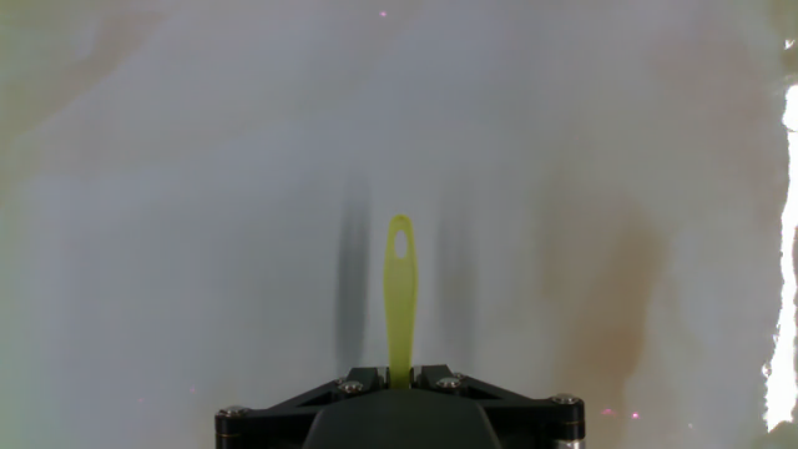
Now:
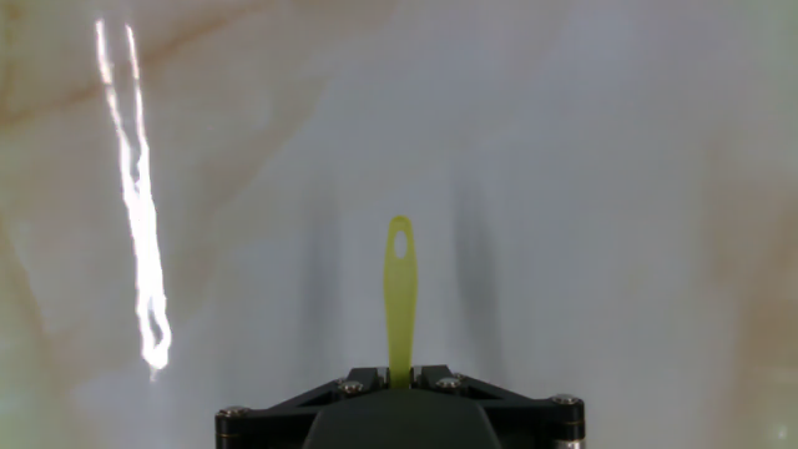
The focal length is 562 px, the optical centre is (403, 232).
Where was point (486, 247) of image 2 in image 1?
[298, 220]
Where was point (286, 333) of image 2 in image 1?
[60, 277]
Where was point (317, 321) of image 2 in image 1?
[97, 269]
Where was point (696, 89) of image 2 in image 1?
[543, 93]
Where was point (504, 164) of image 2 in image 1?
[332, 135]
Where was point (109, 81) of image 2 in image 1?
out of view
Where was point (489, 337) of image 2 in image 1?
[284, 317]
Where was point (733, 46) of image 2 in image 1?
[588, 57]
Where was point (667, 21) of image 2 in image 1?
[524, 19]
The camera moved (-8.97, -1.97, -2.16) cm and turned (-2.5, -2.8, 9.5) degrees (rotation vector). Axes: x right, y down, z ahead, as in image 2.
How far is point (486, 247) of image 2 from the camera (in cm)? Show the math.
In image 1: (298, 220)
Lens distortion: small
Corrected for the turn = (298, 220) rotated by (2.5, 2.8, -9.5) degrees = (323, 211)
Disparity in x = 323 − 486 = -163 px
Pixels from centre = 323 − 403 = -80 px
Depth = (focal length × move right − pixels from centre × move ahead) ÷ disparity = (562 × (-8.97) − (-80) × (-2.16)) ÷ (-163) = (-5041.14 − 172.8) ÷ (-163) = -5213.94 ÷ (-163) = 32.0 cm
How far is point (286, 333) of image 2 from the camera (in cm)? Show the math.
In image 1: (60, 277)
Lens distortion: small
Corrected for the turn = (60, 277) rotated by (2.5, 2.8, -9.5) degrees = (108, 304)
Disparity in x = 108 − 286 = -178 px
Pixels from centre = 108 − 403 = -295 px
Depth = (focal length × move right − pixels from centre × move ahead) ÷ disparity = (562 × (-8.97) − (-295) × (-2.16)) ÷ (-178) = (-5041.14 − 637.2) ÷ (-178) = -5678.34 ÷ (-178) = 31.9 cm
